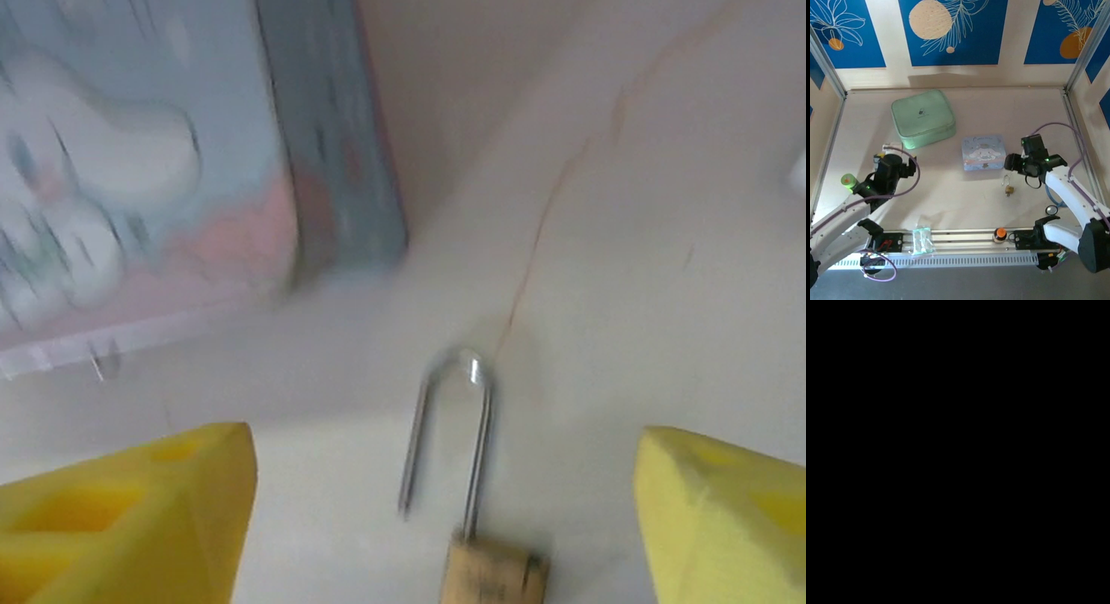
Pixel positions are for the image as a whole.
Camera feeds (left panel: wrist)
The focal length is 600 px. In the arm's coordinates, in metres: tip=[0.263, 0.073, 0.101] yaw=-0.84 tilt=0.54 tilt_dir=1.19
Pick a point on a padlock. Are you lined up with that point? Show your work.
Padlock: pixel (491, 574)
Going straight down, the gripper lands at: (521, 356)
Gap right in the picture ≈ -0.008 m
Gap up in the picture ≈ -0.064 m
Picture right, in the arm's axes = (cos(yaw), sin(yaw)) = (cos(-0.84), sin(-0.84)) = (0.667, -0.745)
Picture up, in the arm's axes = (-sin(yaw), cos(yaw)) = (0.745, 0.667)
Move = gap right * picture right + gap up * picture up = -0.008 * (0.667, -0.745) + (-0.064) * (0.745, 0.667) = (-0.053, -0.037) m
New position = tip + move = (0.263, 0.073) + (-0.053, -0.037) = (0.210, 0.036) m
Distance to move = sqrt((-0.053)^2 + (-0.037)^2) = 0.065 m
Lined up (within 0.02 m)? 0.065 >= 0.02, so no
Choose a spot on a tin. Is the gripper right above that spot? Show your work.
Tin: pixel (108, 136)
Going straight down, the gripper lands at: (521, 356)
Gap right in the picture ≈ -0.081 m
Gap up in the picture ≈ 0.056 m
Picture right, in the arm's axes = (cos(yaw), sin(yaw)) = (cos(-0.84), sin(-0.84)) = (0.667, -0.745)
Picture up, in the arm's axes = (-sin(yaw), cos(yaw)) = (0.745, 0.667)
Move = gap right * picture right + gap up * picture up = -0.081 * (0.667, -0.745) + 0.056 * (0.745, 0.667) = (-0.012, 0.098) m
New position = tip + move = (0.263, 0.073) + (-0.012, 0.098) = (0.251, 0.171) m
Distance to move = sqrt((-0.012)^2 + 0.098^2) = 0.099 m
Lined up (within 0.02 m)? 0.099 >= 0.02, so no
